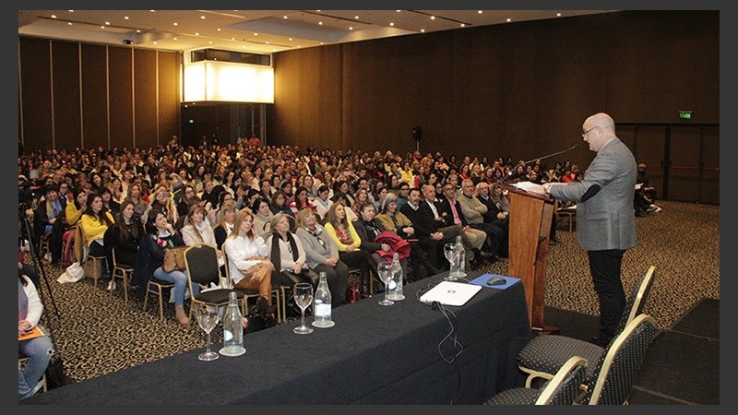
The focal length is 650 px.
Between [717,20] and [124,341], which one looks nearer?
[124,341]

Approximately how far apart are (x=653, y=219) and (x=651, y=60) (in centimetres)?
523

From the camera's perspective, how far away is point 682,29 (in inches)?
615

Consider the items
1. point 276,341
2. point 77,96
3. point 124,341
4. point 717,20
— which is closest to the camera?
point 276,341

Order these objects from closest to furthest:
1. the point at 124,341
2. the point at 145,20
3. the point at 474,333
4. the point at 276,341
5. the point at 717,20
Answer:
the point at 276,341
the point at 474,333
the point at 124,341
the point at 717,20
the point at 145,20

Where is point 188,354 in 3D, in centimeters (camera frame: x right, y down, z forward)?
(-76, 62, 273)

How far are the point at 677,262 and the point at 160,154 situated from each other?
14.8 metres

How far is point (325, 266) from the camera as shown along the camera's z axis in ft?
20.1

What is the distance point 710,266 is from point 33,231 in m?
8.76

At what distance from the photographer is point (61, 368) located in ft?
12.9

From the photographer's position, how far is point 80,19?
61.3 ft

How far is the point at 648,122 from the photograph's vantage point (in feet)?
53.4

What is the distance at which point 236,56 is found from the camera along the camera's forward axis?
25031 mm

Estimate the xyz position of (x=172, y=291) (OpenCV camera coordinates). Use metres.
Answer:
(-1.81, 0.78, 6.00)

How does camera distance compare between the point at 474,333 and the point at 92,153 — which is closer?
the point at 474,333

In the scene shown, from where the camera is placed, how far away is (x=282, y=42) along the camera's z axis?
22891 mm

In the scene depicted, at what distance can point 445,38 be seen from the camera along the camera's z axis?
2006cm

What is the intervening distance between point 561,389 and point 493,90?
57.9 ft

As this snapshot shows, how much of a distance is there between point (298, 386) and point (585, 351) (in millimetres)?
1865

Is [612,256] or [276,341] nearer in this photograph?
[276,341]

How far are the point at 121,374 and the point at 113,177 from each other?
9.37m

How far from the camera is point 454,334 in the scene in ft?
11.0

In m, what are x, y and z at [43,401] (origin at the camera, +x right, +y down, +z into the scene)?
(-1.13, 0.67, 2.25)
